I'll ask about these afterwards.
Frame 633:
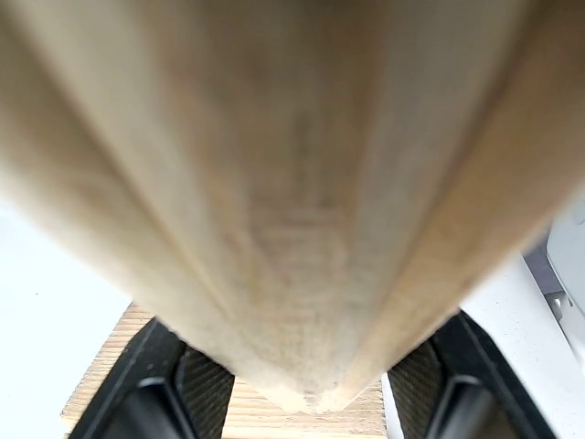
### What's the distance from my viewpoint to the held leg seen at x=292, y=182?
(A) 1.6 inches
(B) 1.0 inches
A

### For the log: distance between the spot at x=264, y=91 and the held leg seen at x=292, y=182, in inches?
0.5 inches

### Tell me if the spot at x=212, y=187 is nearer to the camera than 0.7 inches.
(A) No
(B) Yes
A

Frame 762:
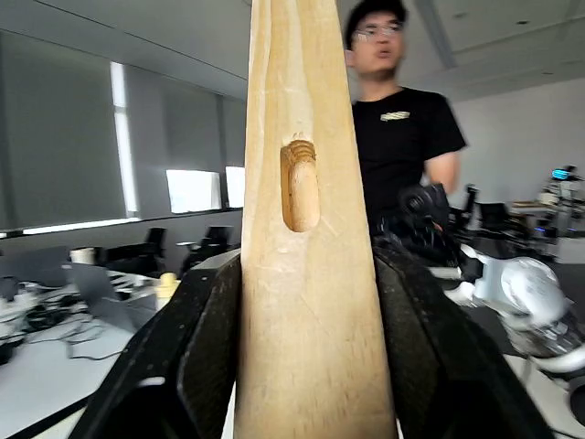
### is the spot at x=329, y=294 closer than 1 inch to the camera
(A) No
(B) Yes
A

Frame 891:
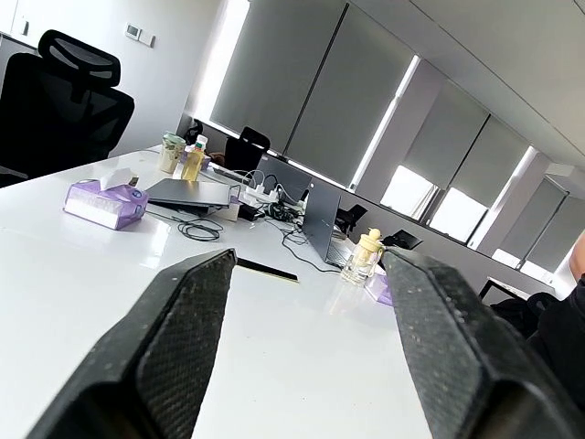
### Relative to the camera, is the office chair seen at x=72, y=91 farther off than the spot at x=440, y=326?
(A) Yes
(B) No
A

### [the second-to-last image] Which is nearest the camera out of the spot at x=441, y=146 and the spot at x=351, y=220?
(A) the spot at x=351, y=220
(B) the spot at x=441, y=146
A

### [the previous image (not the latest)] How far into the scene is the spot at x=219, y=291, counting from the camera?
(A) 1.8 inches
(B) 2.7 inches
B

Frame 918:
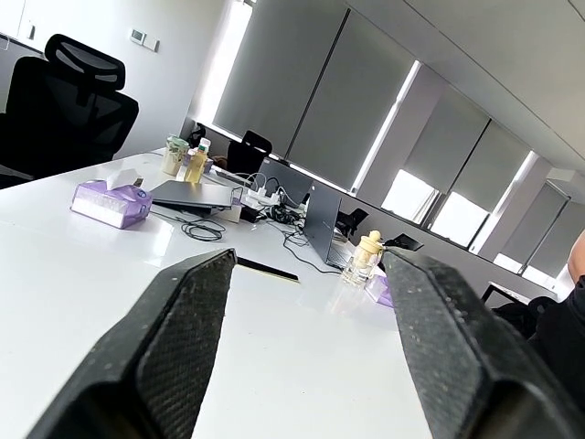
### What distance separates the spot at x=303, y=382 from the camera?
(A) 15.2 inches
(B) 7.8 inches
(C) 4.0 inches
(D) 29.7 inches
A

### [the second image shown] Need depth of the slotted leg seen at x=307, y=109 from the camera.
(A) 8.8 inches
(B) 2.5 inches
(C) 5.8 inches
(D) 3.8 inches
D

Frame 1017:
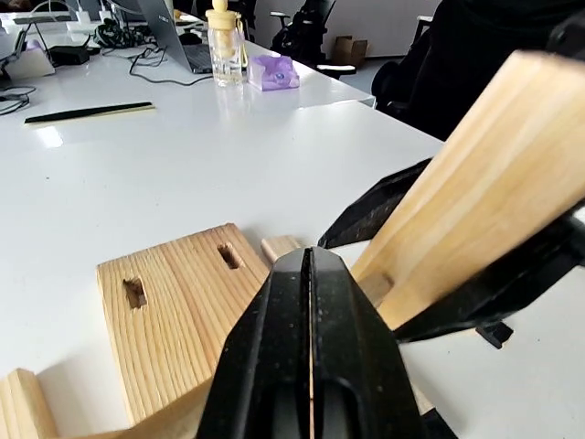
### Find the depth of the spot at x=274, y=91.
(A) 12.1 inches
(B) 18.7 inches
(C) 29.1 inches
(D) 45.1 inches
C

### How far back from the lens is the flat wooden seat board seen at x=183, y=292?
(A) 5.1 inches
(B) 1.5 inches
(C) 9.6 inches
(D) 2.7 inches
C

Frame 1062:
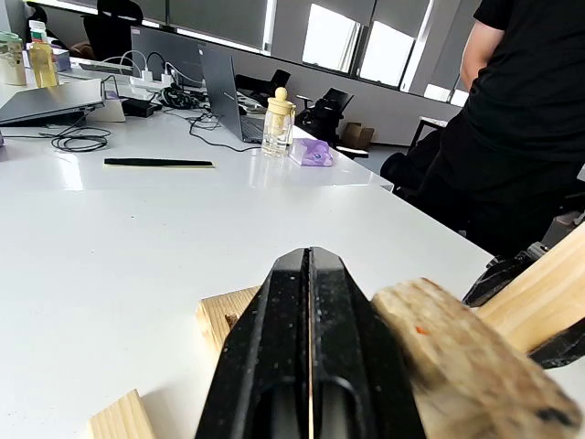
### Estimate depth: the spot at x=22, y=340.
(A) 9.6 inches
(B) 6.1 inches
A

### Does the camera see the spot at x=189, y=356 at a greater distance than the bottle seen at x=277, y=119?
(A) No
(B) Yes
A

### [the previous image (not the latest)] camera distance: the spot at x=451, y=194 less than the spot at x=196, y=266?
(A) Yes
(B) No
A

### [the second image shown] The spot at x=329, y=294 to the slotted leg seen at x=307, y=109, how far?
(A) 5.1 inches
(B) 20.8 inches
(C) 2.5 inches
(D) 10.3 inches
C

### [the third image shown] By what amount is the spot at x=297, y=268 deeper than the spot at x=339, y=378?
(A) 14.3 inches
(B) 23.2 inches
A

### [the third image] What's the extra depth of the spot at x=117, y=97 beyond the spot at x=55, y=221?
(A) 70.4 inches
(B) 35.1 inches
B

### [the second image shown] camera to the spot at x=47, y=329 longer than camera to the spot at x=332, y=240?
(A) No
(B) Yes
B

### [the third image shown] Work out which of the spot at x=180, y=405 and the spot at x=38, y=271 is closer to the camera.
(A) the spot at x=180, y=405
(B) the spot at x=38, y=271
A

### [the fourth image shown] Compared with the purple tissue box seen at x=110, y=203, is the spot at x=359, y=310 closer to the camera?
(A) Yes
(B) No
B

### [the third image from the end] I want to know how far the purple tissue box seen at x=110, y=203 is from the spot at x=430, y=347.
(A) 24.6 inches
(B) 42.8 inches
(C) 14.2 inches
A

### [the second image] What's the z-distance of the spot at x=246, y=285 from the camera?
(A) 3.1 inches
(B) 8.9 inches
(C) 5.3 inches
A

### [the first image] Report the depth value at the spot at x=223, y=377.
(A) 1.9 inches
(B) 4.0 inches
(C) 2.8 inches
C

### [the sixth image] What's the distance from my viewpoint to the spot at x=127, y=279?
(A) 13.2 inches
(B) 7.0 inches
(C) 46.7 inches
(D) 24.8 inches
A

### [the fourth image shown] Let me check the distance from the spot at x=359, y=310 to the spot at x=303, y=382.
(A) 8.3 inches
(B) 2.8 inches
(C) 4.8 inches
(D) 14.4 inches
D

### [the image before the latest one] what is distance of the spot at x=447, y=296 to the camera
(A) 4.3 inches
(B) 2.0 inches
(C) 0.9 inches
A

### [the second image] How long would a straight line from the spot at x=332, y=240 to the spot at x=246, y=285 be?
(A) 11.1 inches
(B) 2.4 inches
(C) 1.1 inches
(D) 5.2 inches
C

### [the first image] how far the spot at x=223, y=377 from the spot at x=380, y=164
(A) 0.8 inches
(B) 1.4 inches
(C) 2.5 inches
C

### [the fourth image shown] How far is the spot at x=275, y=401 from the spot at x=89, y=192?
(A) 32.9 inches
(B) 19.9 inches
B

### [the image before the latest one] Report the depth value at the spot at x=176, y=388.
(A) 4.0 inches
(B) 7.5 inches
B

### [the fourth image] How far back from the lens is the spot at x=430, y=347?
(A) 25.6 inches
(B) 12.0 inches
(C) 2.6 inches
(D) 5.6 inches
C

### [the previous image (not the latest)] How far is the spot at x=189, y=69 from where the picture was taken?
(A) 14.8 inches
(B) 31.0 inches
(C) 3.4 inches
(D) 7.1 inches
B

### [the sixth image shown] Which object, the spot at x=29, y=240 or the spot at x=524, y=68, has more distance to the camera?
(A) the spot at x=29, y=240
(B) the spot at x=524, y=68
B

